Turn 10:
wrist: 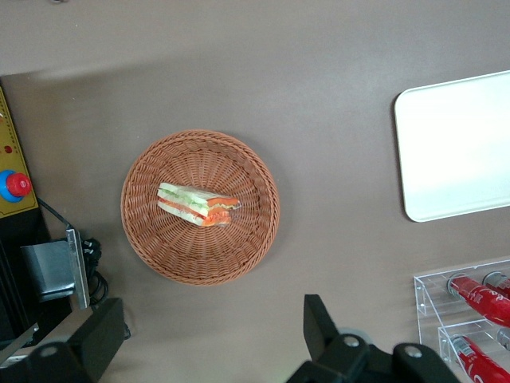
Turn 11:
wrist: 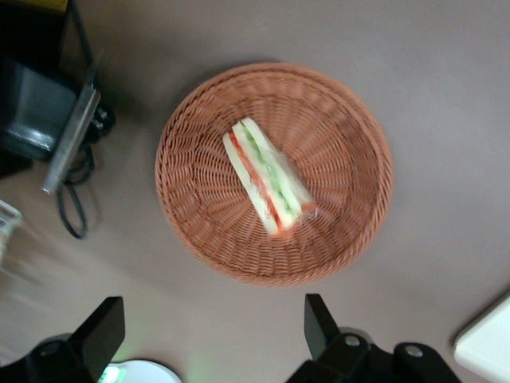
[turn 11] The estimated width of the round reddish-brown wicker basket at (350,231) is 11 inches.
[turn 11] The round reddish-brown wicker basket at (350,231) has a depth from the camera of 16 inches.
